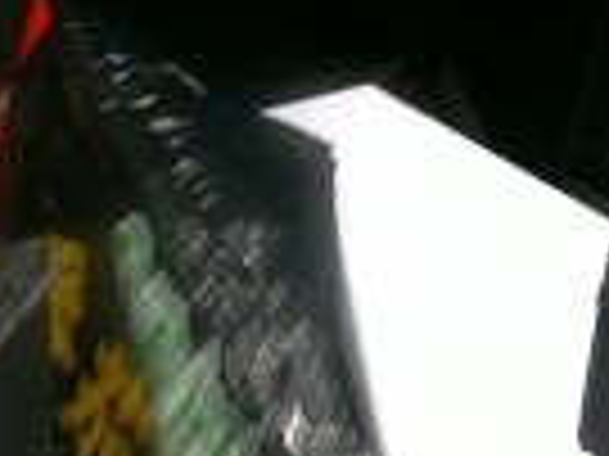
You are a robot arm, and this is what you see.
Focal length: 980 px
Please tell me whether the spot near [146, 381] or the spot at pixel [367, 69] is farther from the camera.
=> Of the spot near [146, 381] and the spot at pixel [367, 69], the one farther from the camera is the spot at pixel [367, 69].
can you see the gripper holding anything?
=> nothing that can be made out
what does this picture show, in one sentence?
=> a blurry, dim close-up of colorful and shiny shapes lined up beside a very bright white area.
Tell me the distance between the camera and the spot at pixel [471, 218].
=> The photo places the spot at pixel [471, 218] at a depth of 598 mm.
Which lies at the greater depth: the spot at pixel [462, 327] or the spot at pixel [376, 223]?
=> Of the spot at pixel [462, 327] and the spot at pixel [376, 223], the one with the larger depth is the spot at pixel [376, 223].
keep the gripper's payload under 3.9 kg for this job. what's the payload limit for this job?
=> the payload has to stay under 3.9 kg.
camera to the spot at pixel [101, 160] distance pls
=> Along the camera's viewing axis, the spot at pixel [101, 160] is 139 mm out.
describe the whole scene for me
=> it's a dark, blurry view with a big, blown-out white area taking up much of the right side. Blurry rows of shiny grey, pale green and yellow shapes run along the left, with a bit of red in the top left corner. The background at the top is almost black.
